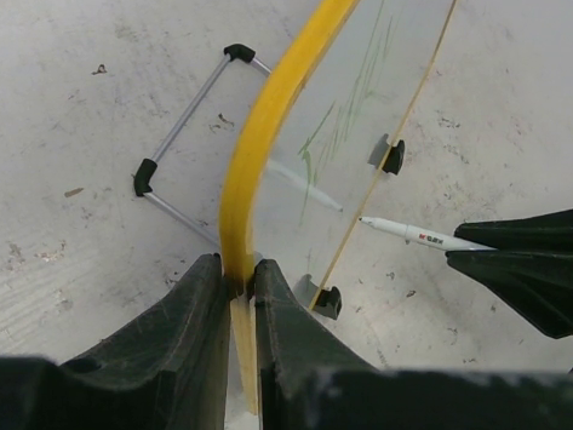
Q1. ok so the spot at pixel 202,299 and the spot at pixel 23,342, which one is further away from the camera in this shot
A1. Of the spot at pixel 202,299 and the spot at pixel 23,342, the one sitting further away is the spot at pixel 23,342.

Q2. Is the spot at pixel 497,158 nearer to the camera than the spot at pixel 99,361, or the other way round?
A2. Of the spot at pixel 99,361 and the spot at pixel 497,158, the one in front from the camera's view is the spot at pixel 99,361.

Q3. depth from camera for the spot at pixel 565,224
Roughly is fine.
A3. Measured from the camera, the spot at pixel 565,224 is 31 centimetres away.

